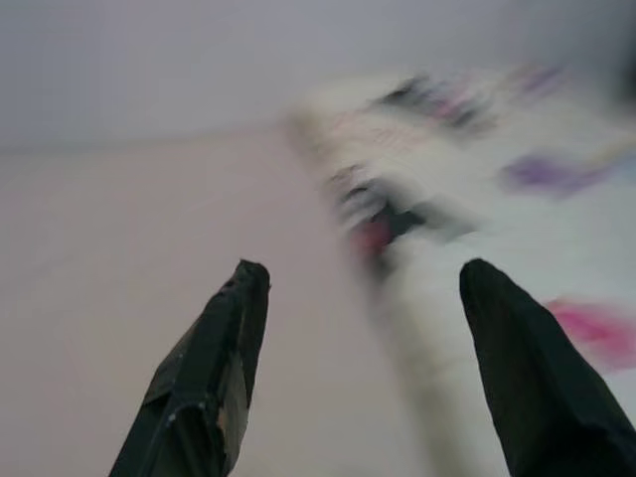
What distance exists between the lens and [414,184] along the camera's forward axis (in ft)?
1.651

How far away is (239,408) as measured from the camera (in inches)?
2.99

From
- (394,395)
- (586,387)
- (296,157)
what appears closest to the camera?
(586,387)

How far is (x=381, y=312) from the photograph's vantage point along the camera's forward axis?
0.402 metres

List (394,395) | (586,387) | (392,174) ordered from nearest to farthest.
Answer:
(586,387)
(394,395)
(392,174)

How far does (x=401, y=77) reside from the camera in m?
0.815

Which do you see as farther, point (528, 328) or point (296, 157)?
point (296, 157)

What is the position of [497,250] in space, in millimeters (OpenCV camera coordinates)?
(166, 11, 386)

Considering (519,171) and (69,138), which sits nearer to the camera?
(519,171)

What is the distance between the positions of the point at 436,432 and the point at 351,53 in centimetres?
75.7

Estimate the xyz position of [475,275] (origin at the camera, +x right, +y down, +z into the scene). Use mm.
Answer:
(38, 9, 100)

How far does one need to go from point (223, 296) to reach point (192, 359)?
0.018m

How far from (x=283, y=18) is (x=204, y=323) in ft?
2.741

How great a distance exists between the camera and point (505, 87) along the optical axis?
0.825 m

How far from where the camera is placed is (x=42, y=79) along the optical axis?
762 millimetres

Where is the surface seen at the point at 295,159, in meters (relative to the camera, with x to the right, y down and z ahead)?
(-0.048, -0.145, 0.739)

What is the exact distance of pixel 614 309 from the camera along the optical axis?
329mm

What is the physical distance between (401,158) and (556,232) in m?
0.228

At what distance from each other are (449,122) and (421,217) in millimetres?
357

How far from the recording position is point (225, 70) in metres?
0.795

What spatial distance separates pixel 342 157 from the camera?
58.5cm

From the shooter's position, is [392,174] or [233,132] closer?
[392,174]

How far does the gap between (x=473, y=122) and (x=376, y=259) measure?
43.9cm
